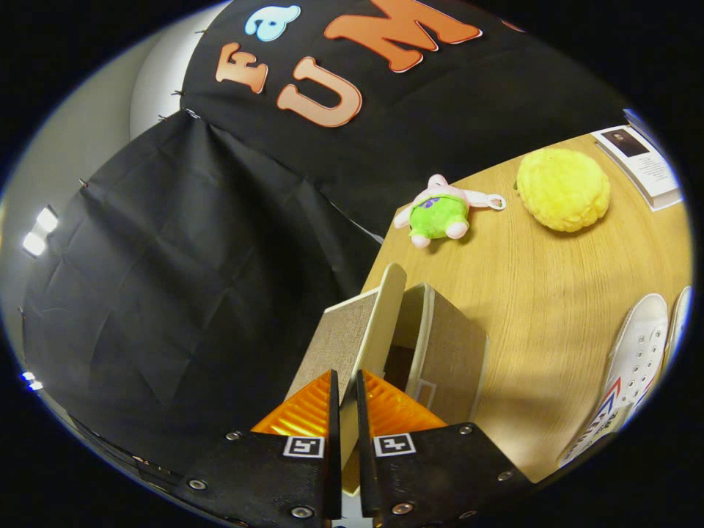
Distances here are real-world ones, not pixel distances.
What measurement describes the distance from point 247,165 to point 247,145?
0.426 feet

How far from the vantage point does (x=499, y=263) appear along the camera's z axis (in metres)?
0.365

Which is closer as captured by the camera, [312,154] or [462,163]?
[462,163]

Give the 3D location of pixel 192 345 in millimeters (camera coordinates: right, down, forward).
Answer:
(-588, 341, 697)

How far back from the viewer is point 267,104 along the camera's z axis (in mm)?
715

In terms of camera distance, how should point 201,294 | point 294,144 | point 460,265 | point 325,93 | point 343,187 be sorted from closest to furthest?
point 460,265 → point 325,93 → point 201,294 → point 294,144 → point 343,187

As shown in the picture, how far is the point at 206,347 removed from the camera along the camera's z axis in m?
0.725

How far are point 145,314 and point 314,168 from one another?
0.973 m

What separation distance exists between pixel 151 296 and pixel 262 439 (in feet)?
3.041

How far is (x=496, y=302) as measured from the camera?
12.91 inches

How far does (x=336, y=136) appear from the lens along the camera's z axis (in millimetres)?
778

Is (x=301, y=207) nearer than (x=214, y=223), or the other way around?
(x=214, y=223)

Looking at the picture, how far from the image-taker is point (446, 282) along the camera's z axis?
1.482 ft

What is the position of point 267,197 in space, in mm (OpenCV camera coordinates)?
(-369, -338, 976)

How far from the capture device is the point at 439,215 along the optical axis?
456 millimetres

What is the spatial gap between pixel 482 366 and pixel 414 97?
2.500 feet

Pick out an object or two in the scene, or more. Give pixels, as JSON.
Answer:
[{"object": "beige storage box", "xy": [446, 351]}, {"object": "yellow fluffy ball", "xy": [564, 189]}, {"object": "white booklet", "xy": [642, 165]}, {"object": "wooden table", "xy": [550, 309]}]

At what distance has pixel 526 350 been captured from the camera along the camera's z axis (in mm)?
235
